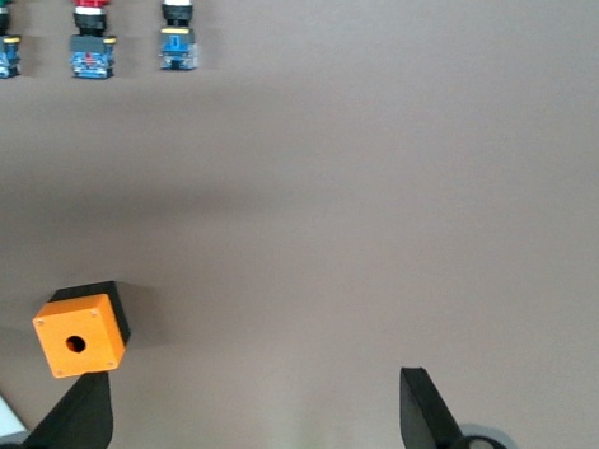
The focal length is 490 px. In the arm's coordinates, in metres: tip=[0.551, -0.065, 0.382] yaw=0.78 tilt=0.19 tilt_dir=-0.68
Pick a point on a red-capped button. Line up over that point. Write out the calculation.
Red-capped button: at (97, 0)
Where the gripper would land: (266, 148)
Error right in the picture ≈ -0.152 m
Error up in the picture ≈ 0.149 m
Picture right, in the arm's axes = (cos(yaw), sin(yaw)) = (cos(0.78), sin(0.78)) = (0.711, 0.703)
Picture up, in the arm's axes = (-sin(yaw), cos(yaw)) = (-0.703, 0.711)
Move = error right × picture right + error up × picture up = -0.152 × (0.711, 0.703) + 0.149 × (-0.703, 0.711) = (-0.213, -0.001) m
Goal = tip + move = (0.551, -0.065) + (-0.213, -0.001) = (0.338, -0.066) m
Distance to move = √((-0.213)² + (-0.001)²) = 0.213 m
Lined up to begin with (within 0.02 m)? 0.213 ≥ 0.02, so no
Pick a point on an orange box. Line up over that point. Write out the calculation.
Orange box: at (79, 336)
Where the gripper would land: (266, 148)
Error right in the picture ≈ -0.203 m
Error up in the picture ≈ -0.186 m
Picture right, in the arm's axes = (cos(yaw), sin(yaw)) = (cos(0.78), sin(0.78)) = (0.711, 0.703)
Picture up, in the arm's axes = (-sin(yaw), cos(yaw)) = (-0.703, 0.711)
Move = error right × picture right + error up × picture up = -0.203 × (0.711, 0.703) + (-0.186) × (-0.703, 0.711) = (-0.014, -0.275) m
Goal = tip + move = (0.551, -0.065) + (-0.014, -0.275) = (0.537, -0.340) m
Distance to move = √((-0.014)² + (-0.275)²) = 0.275 m
Lined up to begin with (within 0.02 m)? 0.275 ≥ 0.02, so no
